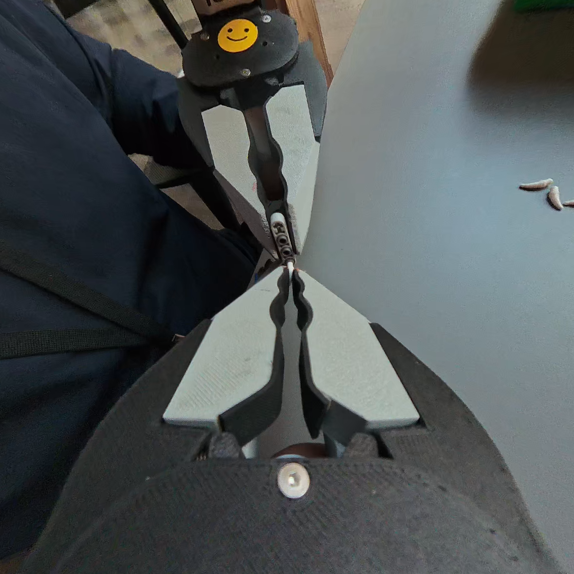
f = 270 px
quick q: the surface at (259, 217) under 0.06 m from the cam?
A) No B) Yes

A)

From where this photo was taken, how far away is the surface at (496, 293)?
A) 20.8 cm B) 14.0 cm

B)

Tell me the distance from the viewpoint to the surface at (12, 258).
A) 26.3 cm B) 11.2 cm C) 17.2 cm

C)

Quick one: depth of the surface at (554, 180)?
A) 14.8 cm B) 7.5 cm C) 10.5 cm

A)

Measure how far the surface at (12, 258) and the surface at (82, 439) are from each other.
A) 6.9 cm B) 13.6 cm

B)

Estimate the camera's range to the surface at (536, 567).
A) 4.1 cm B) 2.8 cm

A)

